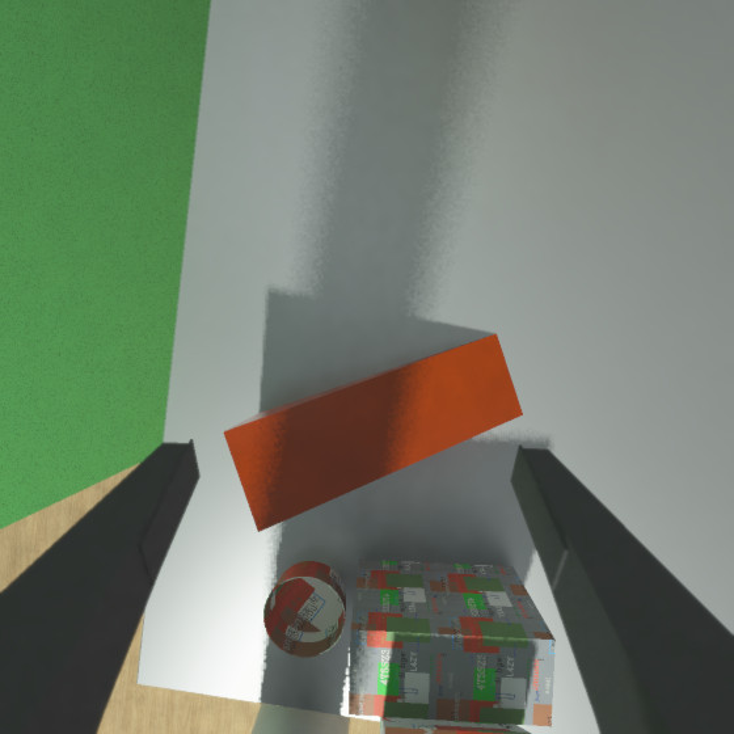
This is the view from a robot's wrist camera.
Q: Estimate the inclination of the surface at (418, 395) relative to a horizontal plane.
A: 23 deg.
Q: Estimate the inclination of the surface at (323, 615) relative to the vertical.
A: 90 deg.
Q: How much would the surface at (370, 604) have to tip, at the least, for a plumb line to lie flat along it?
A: 0 deg.
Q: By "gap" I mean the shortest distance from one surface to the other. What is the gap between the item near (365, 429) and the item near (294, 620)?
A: 6 centimetres.
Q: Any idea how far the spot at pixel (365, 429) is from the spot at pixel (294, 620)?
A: 18 centimetres.
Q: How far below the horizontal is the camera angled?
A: 87 deg.
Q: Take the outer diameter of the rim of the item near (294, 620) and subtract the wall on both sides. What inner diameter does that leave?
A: 6 centimetres.
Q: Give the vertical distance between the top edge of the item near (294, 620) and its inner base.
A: 3 centimetres.
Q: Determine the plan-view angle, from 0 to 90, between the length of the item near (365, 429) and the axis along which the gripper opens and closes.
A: 20 deg.
